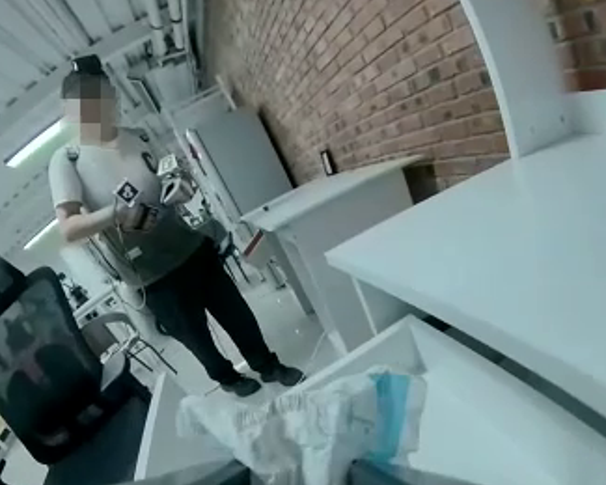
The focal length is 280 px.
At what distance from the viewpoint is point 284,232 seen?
93.3 cm

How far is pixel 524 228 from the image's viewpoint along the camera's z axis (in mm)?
204

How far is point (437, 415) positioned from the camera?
0.891 feet

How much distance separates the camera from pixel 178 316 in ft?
3.864

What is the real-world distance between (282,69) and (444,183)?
1.227 m

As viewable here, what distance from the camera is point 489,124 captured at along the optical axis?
0.711 m

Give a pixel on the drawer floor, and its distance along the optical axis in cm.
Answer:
[519,424], 18.6 cm

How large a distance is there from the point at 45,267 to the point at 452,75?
1416 mm

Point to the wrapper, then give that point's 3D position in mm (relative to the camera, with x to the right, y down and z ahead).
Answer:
(304, 431), at (1, 71, 90)

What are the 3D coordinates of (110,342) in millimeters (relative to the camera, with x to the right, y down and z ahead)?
(-1600, 743, 1942)

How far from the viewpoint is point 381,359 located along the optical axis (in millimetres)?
329

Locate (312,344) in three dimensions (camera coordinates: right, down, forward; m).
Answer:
(0.056, 0.582, 1.546)

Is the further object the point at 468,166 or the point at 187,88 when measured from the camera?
the point at 187,88

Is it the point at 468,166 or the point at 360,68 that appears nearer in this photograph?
the point at 468,166

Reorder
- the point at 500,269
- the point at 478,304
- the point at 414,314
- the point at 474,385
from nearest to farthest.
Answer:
the point at 478,304
the point at 500,269
the point at 474,385
the point at 414,314

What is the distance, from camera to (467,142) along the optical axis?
81.3cm

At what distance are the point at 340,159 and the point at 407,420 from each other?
1.606 meters

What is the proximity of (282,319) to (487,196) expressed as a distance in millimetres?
1828

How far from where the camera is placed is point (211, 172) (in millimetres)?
2225
